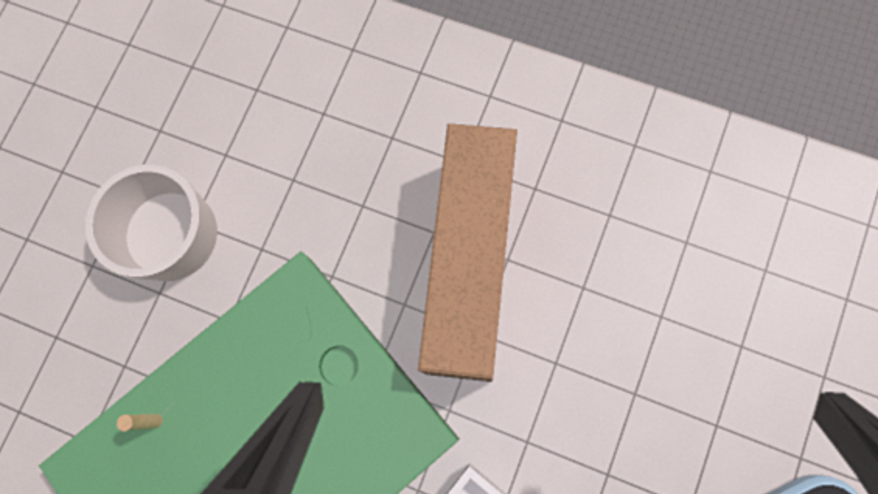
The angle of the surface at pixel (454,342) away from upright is 90 degrees.
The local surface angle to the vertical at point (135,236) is 89 degrees.
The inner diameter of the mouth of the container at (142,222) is 3 cm.
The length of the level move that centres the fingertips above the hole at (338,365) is 6 cm.
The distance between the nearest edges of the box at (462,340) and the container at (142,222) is 7 cm.
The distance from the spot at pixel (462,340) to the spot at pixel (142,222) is 12 cm.
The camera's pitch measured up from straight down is 14 degrees.
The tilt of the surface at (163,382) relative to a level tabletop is 0 degrees.
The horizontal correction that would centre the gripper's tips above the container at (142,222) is 13 cm.
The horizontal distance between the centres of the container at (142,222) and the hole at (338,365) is 7 cm.
